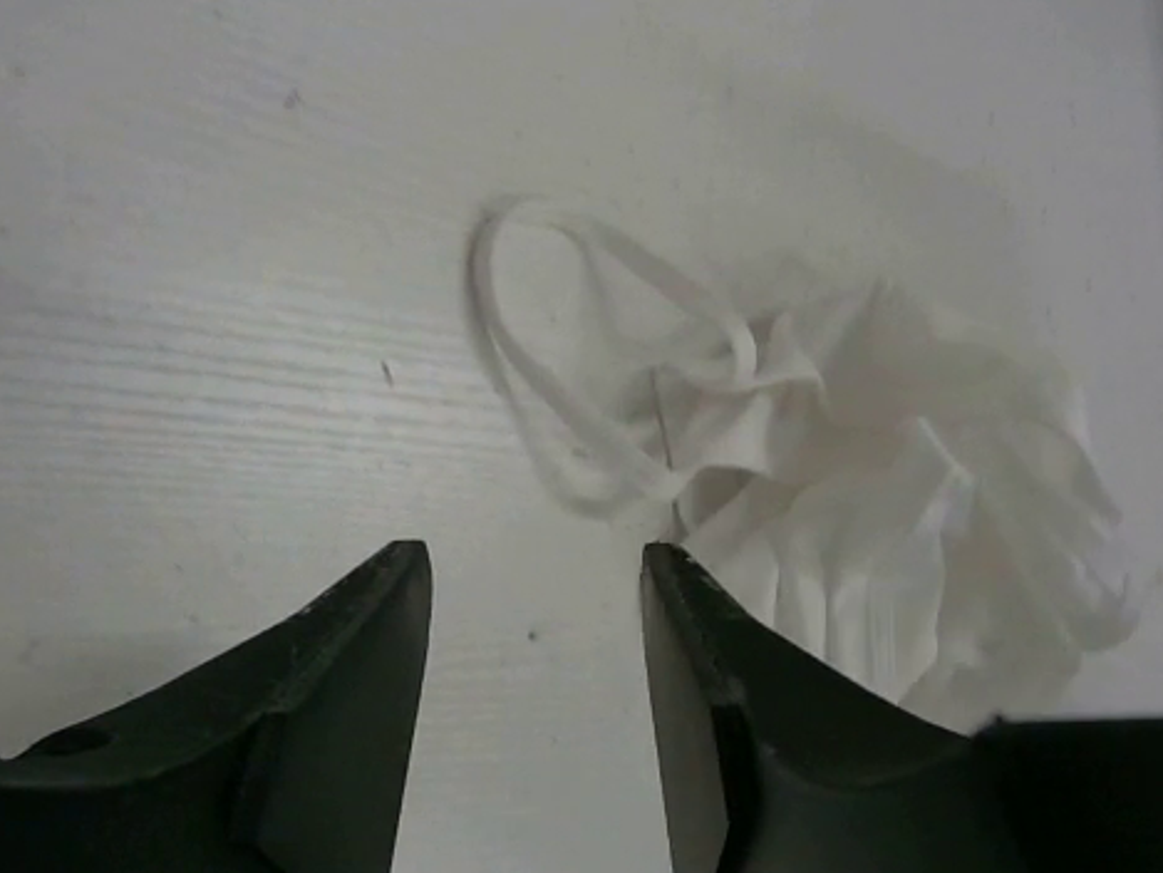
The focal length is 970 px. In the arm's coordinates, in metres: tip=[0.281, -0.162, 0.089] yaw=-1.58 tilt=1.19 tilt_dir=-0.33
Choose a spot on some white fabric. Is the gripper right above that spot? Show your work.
White fabric: pixel (881, 554)
Where the gripper would land: (324, 592)
Error right in the picture ≈ 0.137 m
Error up in the picture ≈ 0.011 m
Picture right, in the arm's axes = (cos(yaw), sin(yaw)) = (cos(-1.58), sin(-1.58)) = (-0.009, -1.000)
Picture up, in the arm's axes = (-sin(yaw), cos(yaw)) = (1.000, -0.009)
Move = error right × picture right + error up × picture up = 0.137 × (-0.009, -1.000) + 0.011 × (1.000, -0.009) = (0.010, -0.137) m
New position = tip + move = (0.281, -0.162) + (0.010, -0.137) = (0.291, -0.299) m
Distance to move = √(0.010² + (-0.137)²) = 0.137 m
Lined up (within 0.02 m)? 0.137 ≥ 0.02, so no
